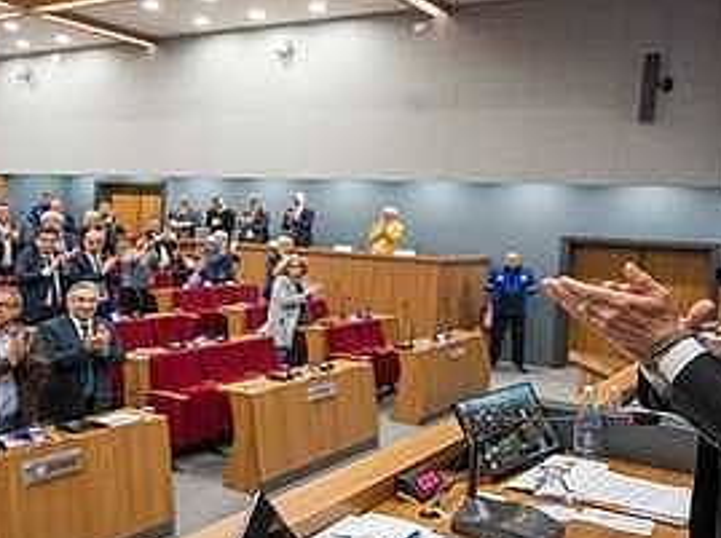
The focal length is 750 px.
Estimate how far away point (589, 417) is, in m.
2.922
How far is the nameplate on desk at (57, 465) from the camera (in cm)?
372.8
